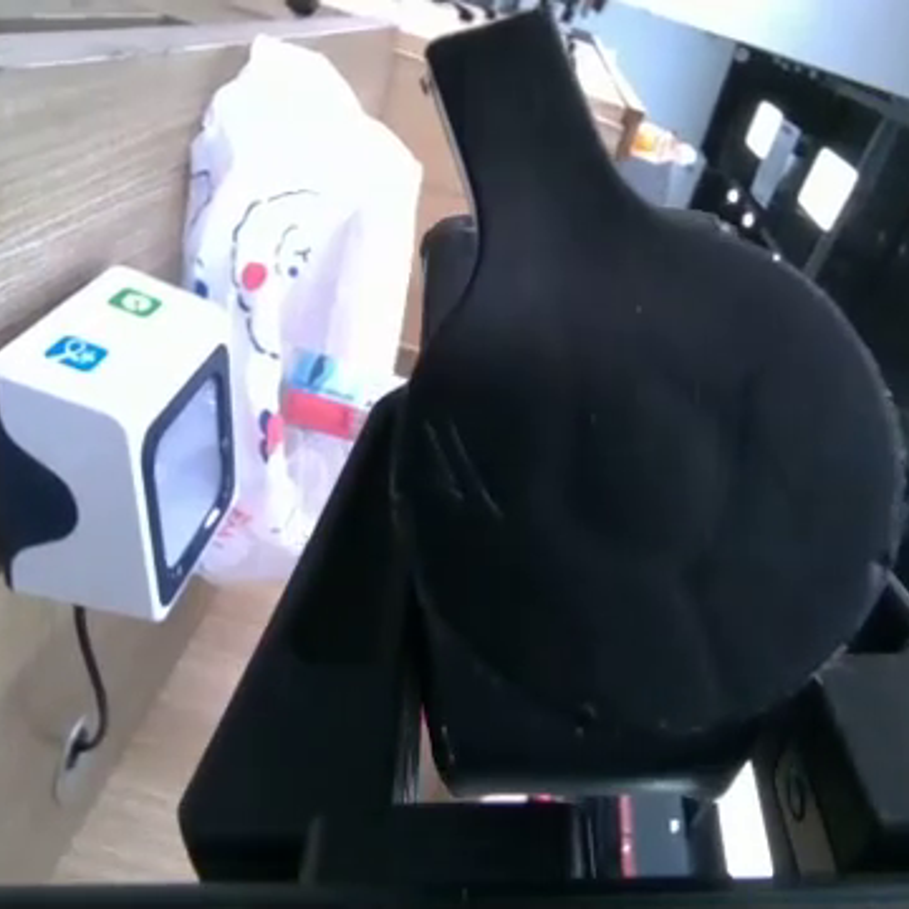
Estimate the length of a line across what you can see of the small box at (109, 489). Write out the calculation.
Physical size: about 13.7 cm
Opposite edges: (109, 268), (109, 609)
Size in pixels = 609 - 268 = 341 px
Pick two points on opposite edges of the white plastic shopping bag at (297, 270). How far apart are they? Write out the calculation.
Physical size: about 31.5 cm
Opposite edges: (271, 579), (316, 53)
Size in pixels = sqrt((316 - 271)^2 + (579 - 53)^2) = 528 px
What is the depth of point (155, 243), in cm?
39.1
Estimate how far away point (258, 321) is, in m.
0.399
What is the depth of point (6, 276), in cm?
27.7
